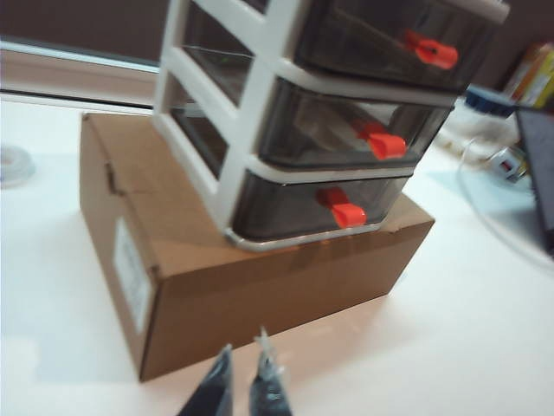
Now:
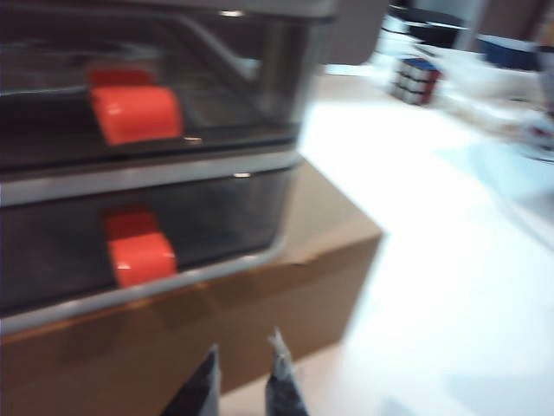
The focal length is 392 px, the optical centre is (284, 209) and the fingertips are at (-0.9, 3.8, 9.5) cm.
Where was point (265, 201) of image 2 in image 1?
[378, 193]
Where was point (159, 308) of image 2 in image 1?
[331, 246]
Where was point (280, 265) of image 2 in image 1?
[383, 231]
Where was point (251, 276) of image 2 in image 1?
[370, 235]
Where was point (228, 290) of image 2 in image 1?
[358, 243]
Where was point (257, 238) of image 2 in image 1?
[376, 214]
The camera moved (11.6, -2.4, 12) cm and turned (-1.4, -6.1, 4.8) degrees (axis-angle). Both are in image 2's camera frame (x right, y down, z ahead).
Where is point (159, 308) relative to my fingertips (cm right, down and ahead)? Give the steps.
Match in image 1: (331, 246)
Lens distortion: small
With the camera's turn undone = (331, 246) rotated by (1.4, 6.1, -4.8) degrees = (376, 231)
Shift in x = 376 - 159 = 217 px
Pixels from centre = 376 - 284 = 92 px
Depth = (focal length * move right - pixels from centre * move ahead) / shift = (392 * 11.6 - 92 * 12) / 217 = (4547.2 - 1104) / 217 = 3443.2 / 217 = 15.9 cm
Right of the camera = (x - centre x) * depth / focal length = (159 - 284) * 15.9 / 392 = -5.1 cm
Down from the camera = (y - centre y) * depth / focal length = (308 - 209) * 15.9 / 392 = 4.0 cm
From the fingertips = (right, down, depth) - fingertips = (-5.1, 4.0, 15.9) - (-0.9, 3.8, 9.5) = (-4.2, 0.2, 6.4) cm
Is that point where the fingertips would close? no
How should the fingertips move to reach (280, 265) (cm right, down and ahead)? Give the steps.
Match in image 1: (383, 231)
Lens distortion: small
With the camera's turn undone = (383, 231) rotated by (1.4, 6.1, -4.8) degrees = (430, 212)
Shift in x = 430 - 280 = 150 px
Pixels from centre = 430 - 284 = 146 px
Depth = (focal length * move right - pixels from centre * move ahead) / shift = (392 * 11.6 - 146 * 12) / 150 = (4547.2 - 1752) / 150 = 2795.2 / 150 = 18.6 cm
Right of the camera = (x - centre x) * depth / focal length = (280 - 284) * 18.6 / 392 = -0.2 cm
Down from the camera = (y - centre y) * depth / focal length = (265 - 209) * 18.6 / 392 = 2.7 cm
From the fingertips = (right, down, depth) - fingertips = (-0.2, 2.7, 18.6) - (-0.9, 3.8, 9.5) = (0.7, -1.1, 9.1) cm
Is that point where the fingertips would close? no
